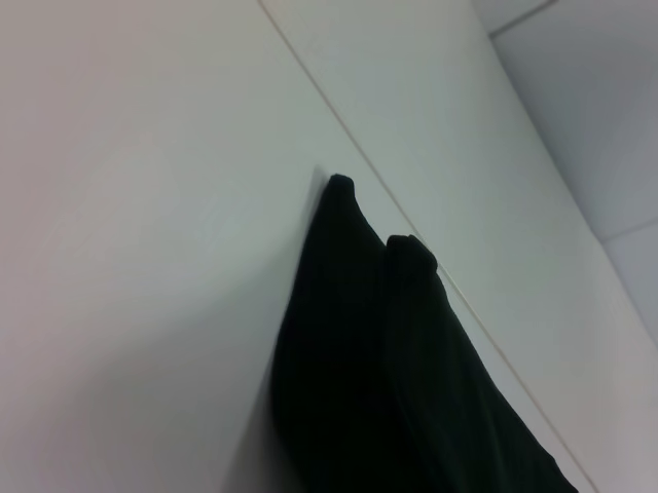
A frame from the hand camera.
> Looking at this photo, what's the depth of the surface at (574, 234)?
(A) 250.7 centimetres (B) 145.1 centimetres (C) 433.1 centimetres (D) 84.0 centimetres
D
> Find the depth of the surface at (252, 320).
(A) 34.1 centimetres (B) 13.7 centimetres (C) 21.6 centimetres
C
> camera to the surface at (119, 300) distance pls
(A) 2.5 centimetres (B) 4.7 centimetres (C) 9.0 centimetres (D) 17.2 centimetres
D
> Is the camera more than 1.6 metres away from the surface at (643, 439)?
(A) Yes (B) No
B
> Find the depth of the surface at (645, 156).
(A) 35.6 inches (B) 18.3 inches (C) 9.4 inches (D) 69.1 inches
A
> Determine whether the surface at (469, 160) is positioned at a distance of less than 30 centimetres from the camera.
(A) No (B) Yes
A
